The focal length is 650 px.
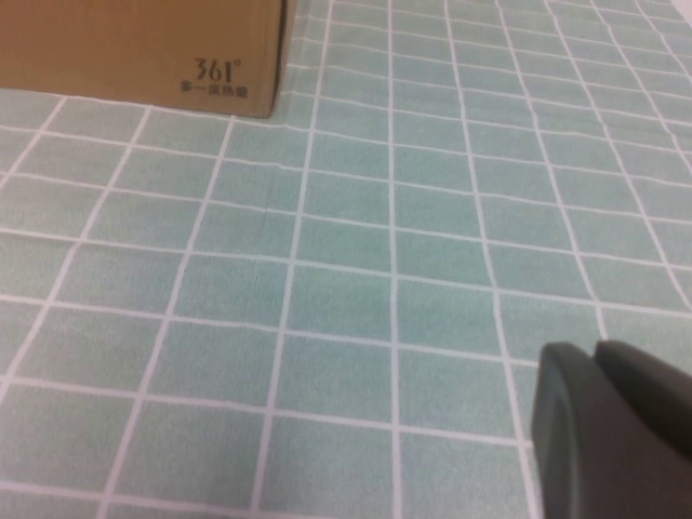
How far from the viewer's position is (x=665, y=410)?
0.091 m

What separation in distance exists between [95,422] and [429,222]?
18.7 centimetres

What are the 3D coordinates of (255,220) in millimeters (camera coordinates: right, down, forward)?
(-43, -26, 323)

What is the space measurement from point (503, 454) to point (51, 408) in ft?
0.541

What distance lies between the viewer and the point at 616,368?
0.103 metres

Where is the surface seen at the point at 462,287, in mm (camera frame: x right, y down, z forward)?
(56, 6, 307)

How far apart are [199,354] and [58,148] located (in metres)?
0.156

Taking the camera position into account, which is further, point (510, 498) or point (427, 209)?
point (427, 209)

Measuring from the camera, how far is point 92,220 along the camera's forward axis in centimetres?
30.8

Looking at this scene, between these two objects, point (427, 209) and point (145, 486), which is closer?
point (145, 486)

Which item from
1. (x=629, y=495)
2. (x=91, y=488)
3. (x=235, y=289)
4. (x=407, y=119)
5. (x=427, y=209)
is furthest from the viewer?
(x=407, y=119)

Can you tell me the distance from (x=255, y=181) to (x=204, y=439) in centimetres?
15.5

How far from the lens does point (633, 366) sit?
104mm

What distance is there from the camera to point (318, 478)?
0.229m

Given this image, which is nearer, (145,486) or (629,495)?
(629,495)

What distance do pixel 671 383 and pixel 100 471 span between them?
0.186 meters

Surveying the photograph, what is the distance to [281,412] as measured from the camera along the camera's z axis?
24.6 cm

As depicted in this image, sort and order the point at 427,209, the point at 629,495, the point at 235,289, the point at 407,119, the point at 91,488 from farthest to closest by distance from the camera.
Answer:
1. the point at 407,119
2. the point at 427,209
3. the point at 235,289
4. the point at 91,488
5. the point at 629,495

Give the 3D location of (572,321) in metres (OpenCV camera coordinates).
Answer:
(0.104, 0.022, 0.300)

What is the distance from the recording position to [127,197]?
0.323m

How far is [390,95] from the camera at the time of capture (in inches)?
16.83

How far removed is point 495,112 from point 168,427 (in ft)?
0.979

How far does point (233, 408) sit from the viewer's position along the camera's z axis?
0.245m
